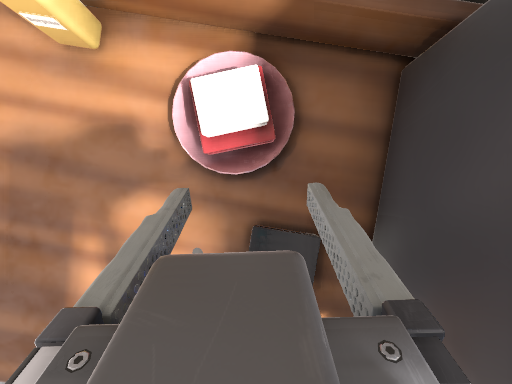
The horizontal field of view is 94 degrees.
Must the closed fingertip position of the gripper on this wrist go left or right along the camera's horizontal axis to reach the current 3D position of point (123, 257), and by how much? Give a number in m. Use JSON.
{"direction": "left", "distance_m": 0.050}

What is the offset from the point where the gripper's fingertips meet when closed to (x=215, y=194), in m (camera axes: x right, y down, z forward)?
(-0.038, 0.000, 0.089)

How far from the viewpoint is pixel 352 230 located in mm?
110

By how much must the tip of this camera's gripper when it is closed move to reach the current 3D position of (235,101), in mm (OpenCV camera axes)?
(-13, -81, 38)

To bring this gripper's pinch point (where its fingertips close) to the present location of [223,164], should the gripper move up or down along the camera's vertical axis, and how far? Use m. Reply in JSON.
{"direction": "up", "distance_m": 0.031}

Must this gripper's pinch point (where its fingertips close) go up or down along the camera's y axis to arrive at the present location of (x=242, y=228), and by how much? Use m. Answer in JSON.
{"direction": "down", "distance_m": 0.036}

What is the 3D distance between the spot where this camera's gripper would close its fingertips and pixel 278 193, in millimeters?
93

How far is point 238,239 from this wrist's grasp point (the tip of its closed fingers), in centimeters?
10.3

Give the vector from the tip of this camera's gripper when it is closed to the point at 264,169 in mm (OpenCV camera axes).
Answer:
(14, -27, 88)

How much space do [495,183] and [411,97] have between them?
12.4cm

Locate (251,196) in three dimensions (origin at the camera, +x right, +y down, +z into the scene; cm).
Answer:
(-0.5, 0.5, 25.7)

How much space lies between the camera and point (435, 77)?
194mm

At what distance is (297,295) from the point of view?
3.9 centimetres

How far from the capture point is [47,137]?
0.256 meters

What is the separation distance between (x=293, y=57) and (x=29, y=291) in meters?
0.379

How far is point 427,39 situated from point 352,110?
8.4cm

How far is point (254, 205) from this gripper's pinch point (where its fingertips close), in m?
0.090

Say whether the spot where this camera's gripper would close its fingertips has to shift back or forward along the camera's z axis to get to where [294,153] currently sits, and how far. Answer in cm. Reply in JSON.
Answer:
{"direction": "forward", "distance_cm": 8.7}

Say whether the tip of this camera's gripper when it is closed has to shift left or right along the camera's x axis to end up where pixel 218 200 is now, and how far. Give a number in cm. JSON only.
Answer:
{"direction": "left", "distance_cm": 3.5}

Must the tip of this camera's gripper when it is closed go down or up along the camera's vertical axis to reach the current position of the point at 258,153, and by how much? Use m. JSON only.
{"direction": "up", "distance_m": 0.043}
